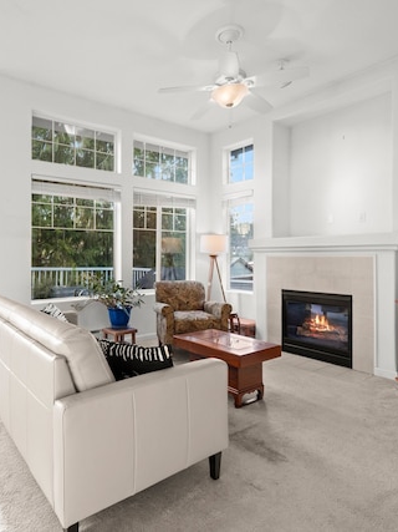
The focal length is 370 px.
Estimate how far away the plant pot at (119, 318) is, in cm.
459.4
